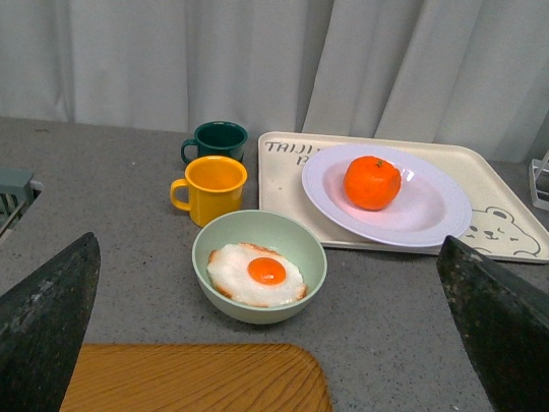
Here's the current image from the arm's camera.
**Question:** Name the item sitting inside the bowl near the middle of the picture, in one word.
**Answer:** egg

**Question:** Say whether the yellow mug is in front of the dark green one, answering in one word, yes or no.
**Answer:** yes

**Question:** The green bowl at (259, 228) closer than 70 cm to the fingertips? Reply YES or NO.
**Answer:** YES

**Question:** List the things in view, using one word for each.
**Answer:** mugs, bowl, egg, plate, orange, tray, board, curtain, gripper

